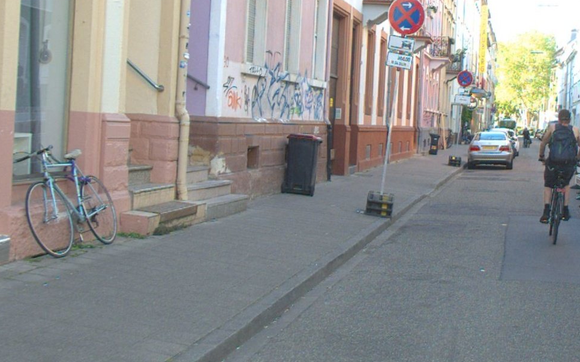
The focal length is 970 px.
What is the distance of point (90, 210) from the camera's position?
9.41 meters

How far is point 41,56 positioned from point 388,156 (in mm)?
22467

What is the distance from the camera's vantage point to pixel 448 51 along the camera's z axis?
2217 inches

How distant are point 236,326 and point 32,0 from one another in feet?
14.9

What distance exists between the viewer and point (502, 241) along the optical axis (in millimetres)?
12650

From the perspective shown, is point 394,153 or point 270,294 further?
point 394,153

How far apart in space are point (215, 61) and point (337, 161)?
1057 cm

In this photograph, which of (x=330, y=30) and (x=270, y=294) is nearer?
(x=270, y=294)

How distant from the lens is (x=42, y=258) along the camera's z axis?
837 centimetres

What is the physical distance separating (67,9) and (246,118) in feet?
18.0

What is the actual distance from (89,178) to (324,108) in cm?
1209

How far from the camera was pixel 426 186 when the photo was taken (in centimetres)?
2302

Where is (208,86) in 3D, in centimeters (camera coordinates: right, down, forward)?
(-116, -129, 1387)

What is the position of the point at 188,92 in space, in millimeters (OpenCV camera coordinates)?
(-1444, -1207, 13928)

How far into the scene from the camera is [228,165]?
46.6 ft

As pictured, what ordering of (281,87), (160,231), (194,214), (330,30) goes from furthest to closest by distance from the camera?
1. (330,30)
2. (281,87)
3. (194,214)
4. (160,231)

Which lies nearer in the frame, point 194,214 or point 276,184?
point 194,214

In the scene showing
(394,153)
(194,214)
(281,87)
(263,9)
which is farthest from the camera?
(394,153)

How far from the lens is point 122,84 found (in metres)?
10.5

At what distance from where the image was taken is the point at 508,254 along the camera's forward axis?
11339 millimetres

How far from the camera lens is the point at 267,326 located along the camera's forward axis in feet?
23.7

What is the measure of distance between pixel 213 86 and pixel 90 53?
4136 mm

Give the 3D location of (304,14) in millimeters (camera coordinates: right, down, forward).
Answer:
(275, -3115, 18892)
